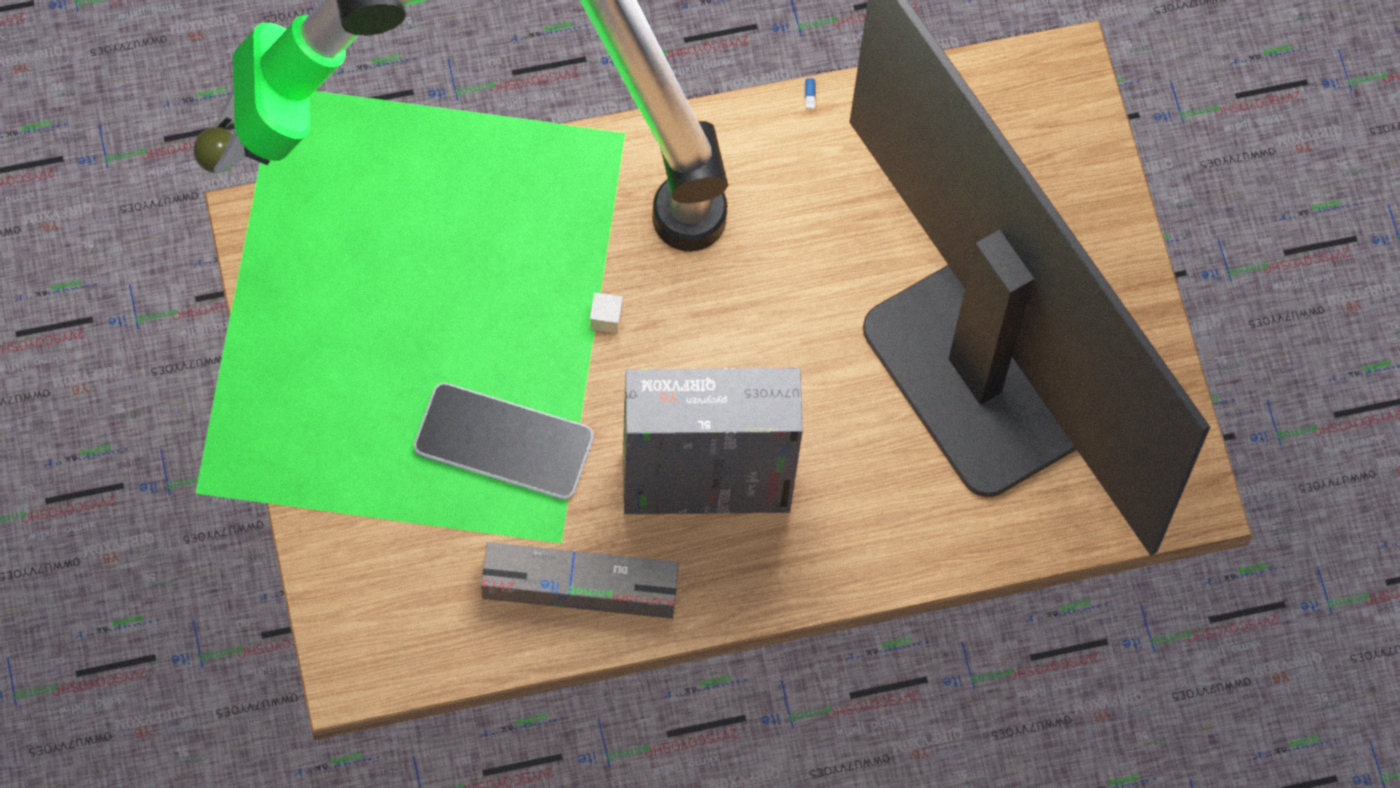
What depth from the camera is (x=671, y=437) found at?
11.212ft

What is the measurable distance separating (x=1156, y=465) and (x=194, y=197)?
169.6cm

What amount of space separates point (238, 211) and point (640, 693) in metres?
1.00

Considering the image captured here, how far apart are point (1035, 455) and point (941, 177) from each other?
302 mm

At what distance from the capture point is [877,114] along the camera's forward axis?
356.4cm

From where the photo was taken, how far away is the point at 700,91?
15.632 ft

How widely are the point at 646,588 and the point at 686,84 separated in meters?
1.35

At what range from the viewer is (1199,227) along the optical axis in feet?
15.48

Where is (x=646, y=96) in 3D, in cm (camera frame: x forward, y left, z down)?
(339.8, 4.7, -26.1)

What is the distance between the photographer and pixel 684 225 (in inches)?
144.64

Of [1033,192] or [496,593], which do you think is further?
[496,593]

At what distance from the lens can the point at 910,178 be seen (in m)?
3.57

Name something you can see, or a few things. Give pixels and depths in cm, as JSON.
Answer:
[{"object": "block", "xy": [606, 313], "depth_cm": 364.6}, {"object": "phone", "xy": [504, 441], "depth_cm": 361.5}]

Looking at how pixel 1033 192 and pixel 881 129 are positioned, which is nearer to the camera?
pixel 1033 192

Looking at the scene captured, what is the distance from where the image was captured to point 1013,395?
3.65m

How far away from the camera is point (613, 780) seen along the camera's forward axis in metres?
4.44

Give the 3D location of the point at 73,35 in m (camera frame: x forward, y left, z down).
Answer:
(4.766, 0.772, -0.442)

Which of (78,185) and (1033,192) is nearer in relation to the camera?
(1033,192)
